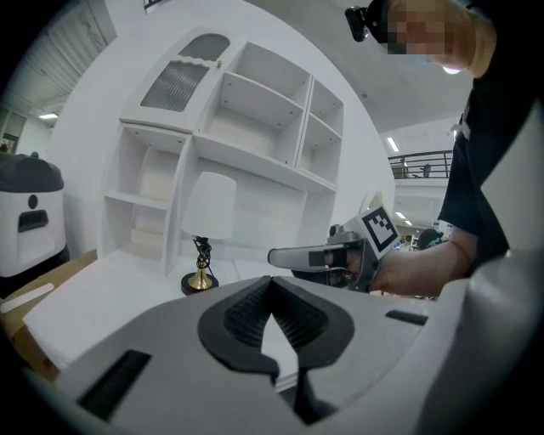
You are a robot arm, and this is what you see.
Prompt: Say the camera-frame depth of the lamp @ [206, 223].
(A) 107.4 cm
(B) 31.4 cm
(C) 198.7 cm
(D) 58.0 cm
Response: B

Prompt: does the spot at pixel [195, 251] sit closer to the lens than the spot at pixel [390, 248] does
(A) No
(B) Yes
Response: A

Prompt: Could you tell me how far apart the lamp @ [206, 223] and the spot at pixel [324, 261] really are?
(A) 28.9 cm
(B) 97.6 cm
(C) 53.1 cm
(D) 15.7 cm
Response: A

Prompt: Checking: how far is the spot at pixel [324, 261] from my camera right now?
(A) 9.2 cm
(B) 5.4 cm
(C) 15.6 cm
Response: C

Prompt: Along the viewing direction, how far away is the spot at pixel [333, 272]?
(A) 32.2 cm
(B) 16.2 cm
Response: B

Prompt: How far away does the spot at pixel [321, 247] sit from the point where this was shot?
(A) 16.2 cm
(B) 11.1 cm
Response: A

